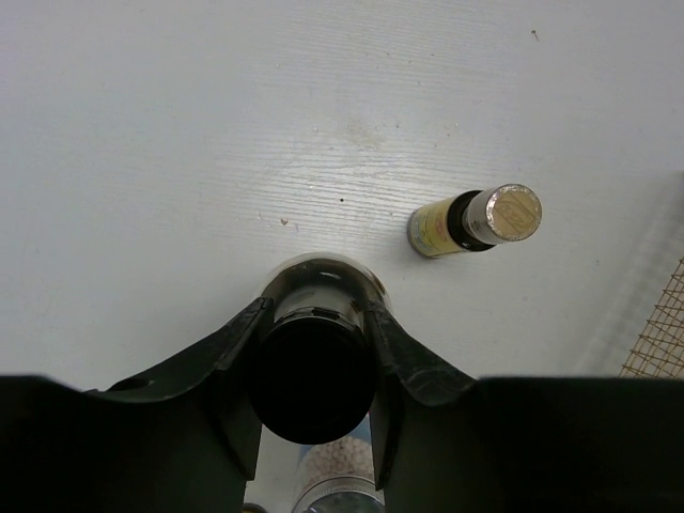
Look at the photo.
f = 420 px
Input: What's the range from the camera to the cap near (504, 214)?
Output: The depth is 19.8 centimetres.
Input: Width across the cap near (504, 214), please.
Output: 2.6 centimetres, roughly.
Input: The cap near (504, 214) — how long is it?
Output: Looks like 3.9 centimetres.
